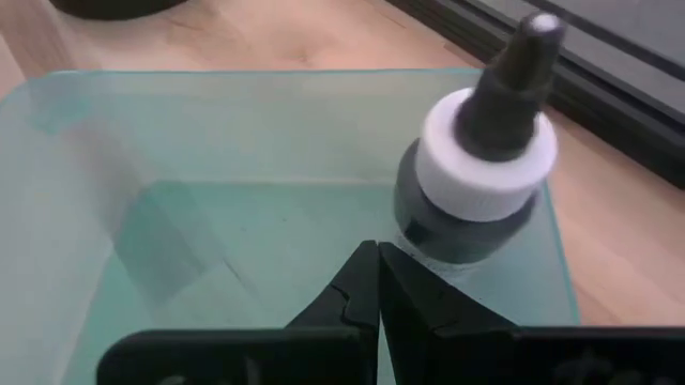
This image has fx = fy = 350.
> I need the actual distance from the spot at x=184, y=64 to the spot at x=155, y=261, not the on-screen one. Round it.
0.14 meters
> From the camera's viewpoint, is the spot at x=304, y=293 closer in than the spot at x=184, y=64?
yes
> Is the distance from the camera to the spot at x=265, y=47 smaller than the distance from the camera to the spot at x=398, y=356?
no
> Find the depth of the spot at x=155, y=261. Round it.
0.16 meters
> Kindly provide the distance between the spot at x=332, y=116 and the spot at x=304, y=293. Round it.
0.08 meters
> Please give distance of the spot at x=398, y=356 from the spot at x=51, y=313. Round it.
0.16 meters
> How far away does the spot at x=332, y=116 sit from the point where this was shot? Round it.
0.14 meters
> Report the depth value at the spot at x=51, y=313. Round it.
0.16 meters
